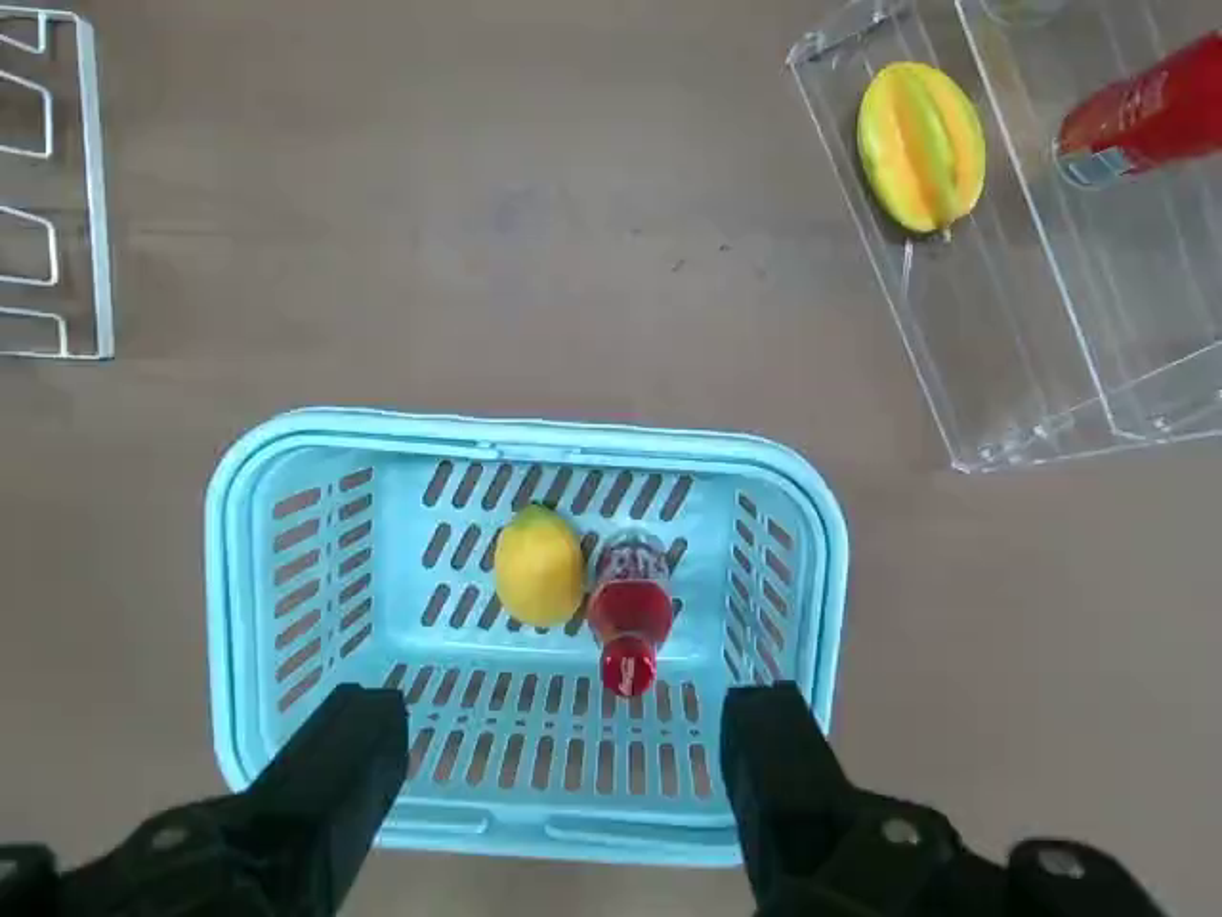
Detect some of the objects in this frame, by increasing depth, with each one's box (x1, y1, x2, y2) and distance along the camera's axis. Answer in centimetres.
red bottle: [1056, 31, 1222, 187]; 33.7 cm
red bottle: [588, 529, 674, 697]; 40.3 cm
yellow lemon: [857, 61, 985, 233]; 44.0 cm
blue plastic basket: [206, 409, 848, 865]; 49.0 cm
yellow lemon: [495, 504, 584, 627]; 49.6 cm
clear plastic tray: [789, 0, 1222, 472]; 51.8 cm
white wire rack: [0, 4, 115, 361]; 52.8 cm

